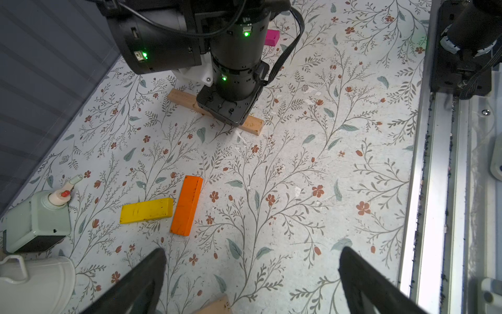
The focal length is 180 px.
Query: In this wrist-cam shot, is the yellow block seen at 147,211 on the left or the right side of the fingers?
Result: left
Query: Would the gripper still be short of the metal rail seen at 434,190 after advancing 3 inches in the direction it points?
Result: yes
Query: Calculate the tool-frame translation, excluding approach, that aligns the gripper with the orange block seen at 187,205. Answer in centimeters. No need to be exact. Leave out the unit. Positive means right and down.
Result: [-10, 11]
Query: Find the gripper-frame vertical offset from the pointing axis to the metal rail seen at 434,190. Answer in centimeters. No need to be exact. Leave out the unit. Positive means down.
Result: 6
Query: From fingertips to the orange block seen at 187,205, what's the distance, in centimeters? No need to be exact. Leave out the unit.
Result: 22
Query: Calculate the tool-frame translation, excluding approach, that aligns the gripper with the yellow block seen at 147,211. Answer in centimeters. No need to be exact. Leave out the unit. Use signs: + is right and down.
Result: [-17, 12]
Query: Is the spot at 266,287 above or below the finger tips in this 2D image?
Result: below
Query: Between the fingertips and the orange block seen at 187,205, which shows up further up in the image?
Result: the orange block seen at 187,205
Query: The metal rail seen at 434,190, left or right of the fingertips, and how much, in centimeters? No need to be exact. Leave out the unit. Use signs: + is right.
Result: 25
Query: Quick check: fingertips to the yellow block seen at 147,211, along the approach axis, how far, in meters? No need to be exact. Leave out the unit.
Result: 0.16
